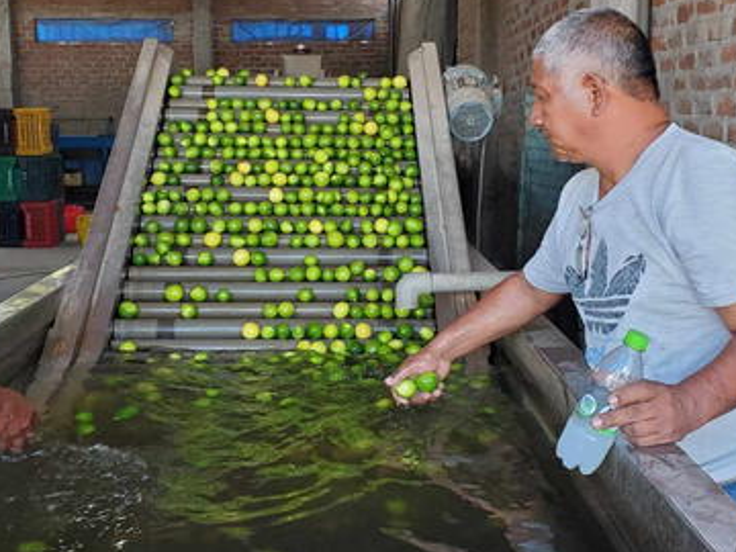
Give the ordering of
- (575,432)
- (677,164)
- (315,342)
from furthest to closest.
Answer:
(315,342), (575,432), (677,164)

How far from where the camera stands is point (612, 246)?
2.25 m

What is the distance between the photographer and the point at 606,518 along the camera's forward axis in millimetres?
2511

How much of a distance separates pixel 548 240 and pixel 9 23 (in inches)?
693

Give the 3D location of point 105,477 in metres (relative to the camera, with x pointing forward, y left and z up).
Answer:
(3.04, 0.86, -0.66)

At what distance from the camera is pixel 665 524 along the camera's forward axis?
204cm

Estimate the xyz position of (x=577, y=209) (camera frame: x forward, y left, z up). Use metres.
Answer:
(2.49, -0.56, 0.18)

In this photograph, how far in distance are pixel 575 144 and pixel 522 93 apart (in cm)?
672

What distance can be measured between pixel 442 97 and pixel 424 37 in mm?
7993

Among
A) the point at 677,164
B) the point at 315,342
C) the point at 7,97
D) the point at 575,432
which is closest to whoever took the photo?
the point at 677,164

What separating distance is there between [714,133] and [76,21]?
16239 mm

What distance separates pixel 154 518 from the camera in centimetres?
273

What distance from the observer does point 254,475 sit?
121 inches

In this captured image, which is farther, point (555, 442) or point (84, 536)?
point (555, 442)

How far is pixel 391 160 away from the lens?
5.89m

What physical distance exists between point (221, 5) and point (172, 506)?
16.7 metres

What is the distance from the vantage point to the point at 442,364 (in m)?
2.81

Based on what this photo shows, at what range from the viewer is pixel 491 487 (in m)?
2.96

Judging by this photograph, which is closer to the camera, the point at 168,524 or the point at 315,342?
the point at 168,524

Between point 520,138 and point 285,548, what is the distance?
6706 millimetres

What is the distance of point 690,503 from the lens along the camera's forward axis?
6.41 ft

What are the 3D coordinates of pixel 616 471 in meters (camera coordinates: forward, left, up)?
(2.41, -0.63, -0.49)

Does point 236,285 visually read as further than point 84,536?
Yes
